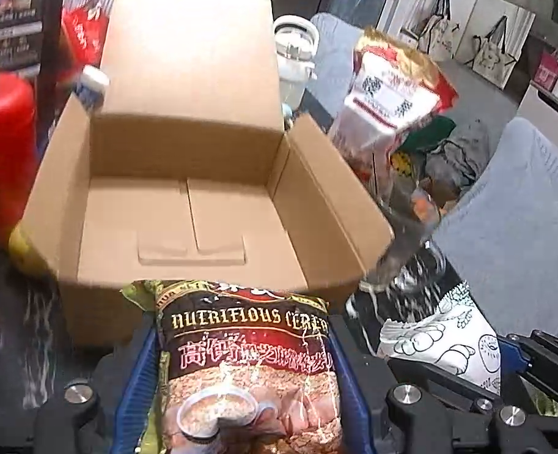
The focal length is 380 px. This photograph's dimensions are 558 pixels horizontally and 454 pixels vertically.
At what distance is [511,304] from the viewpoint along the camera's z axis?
2.164 ft

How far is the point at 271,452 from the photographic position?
8.0 cm

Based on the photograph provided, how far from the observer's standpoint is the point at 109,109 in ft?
1.22

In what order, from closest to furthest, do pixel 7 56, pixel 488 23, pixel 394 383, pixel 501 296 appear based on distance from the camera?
pixel 394 383
pixel 7 56
pixel 501 296
pixel 488 23

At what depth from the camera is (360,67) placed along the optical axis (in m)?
0.50

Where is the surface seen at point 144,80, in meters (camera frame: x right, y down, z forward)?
(-0.154, -0.172, 0.396)

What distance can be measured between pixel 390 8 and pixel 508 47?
3.490 ft

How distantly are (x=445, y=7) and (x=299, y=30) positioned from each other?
1.77 metres

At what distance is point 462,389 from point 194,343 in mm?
108

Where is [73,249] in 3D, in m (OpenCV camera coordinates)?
(-0.170, 0.019, 0.277)

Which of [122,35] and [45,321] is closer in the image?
[45,321]

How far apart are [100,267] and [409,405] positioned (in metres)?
0.32

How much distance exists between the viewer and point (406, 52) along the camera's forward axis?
468mm

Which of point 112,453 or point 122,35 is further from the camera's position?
point 122,35

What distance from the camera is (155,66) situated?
0.41m

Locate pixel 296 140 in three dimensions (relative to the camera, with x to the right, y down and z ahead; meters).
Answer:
(0.022, -0.102, 0.436)

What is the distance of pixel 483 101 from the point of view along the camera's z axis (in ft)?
6.69

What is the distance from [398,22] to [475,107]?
75.1 centimetres

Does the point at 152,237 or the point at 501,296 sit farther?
the point at 501,296

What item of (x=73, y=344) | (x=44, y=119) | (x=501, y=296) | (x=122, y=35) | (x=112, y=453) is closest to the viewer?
(x=112, y=453)

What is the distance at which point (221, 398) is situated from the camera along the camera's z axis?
0.261ft

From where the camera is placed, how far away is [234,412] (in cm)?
7.7

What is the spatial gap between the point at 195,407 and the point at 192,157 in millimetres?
396
